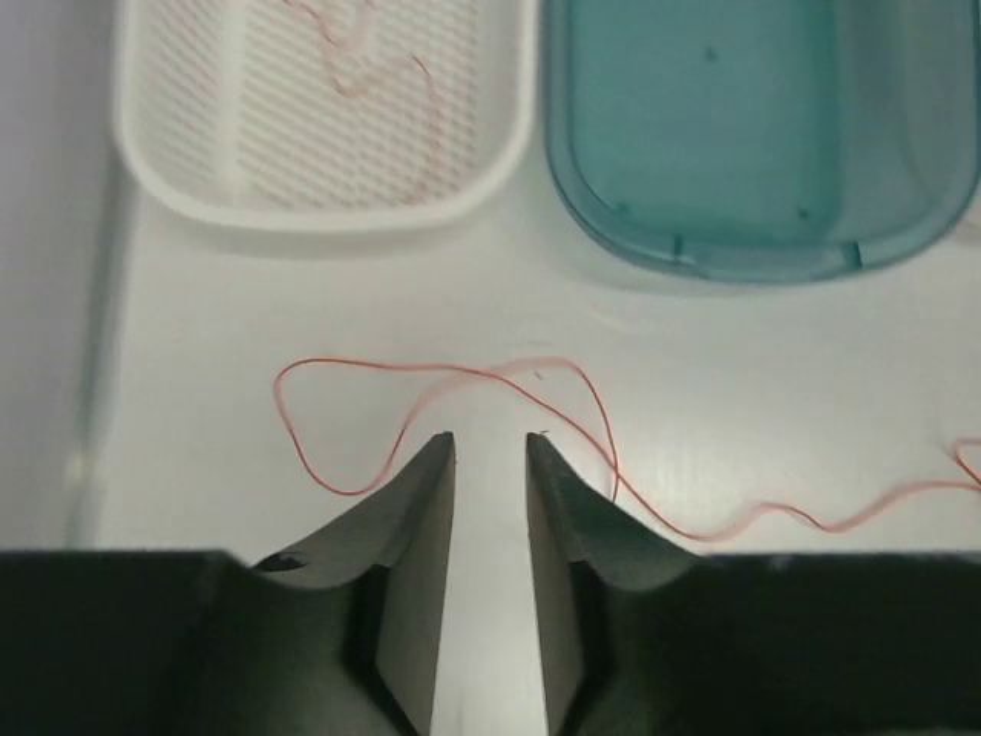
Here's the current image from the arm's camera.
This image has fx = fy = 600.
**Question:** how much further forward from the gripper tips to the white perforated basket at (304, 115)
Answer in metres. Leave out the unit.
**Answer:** 0.344

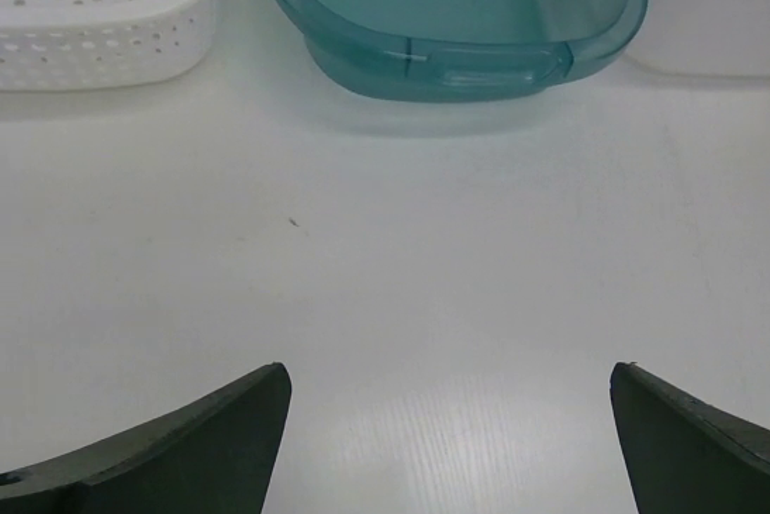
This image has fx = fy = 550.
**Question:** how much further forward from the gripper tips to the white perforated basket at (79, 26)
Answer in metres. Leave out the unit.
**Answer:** 0.198

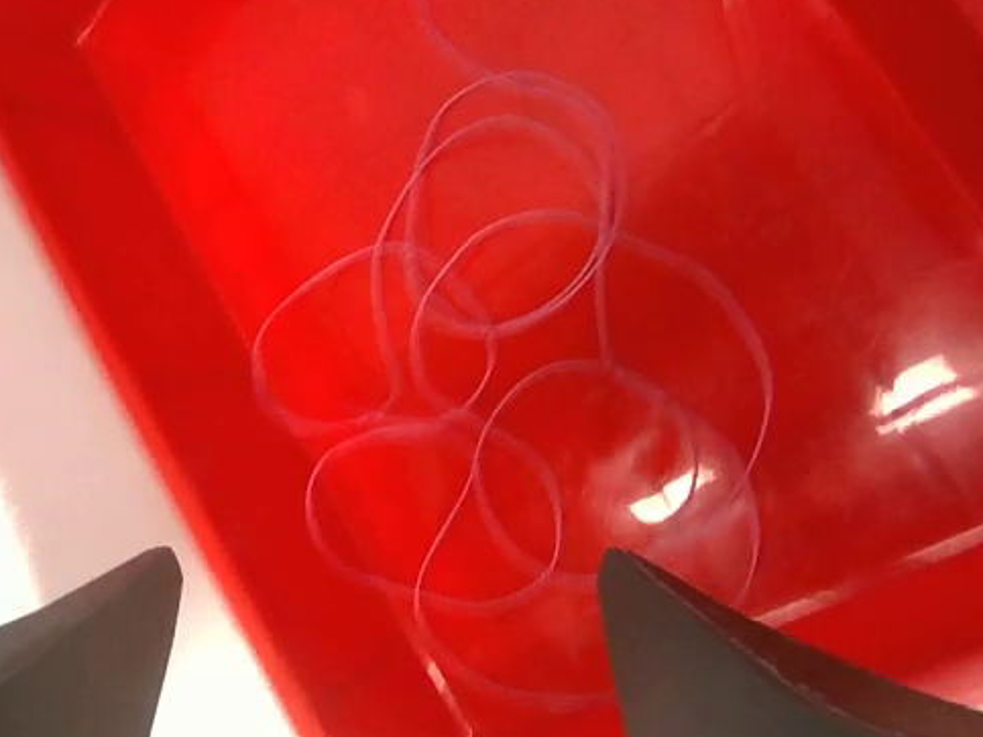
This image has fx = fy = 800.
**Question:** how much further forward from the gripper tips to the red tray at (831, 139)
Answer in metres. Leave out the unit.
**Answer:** 0.165

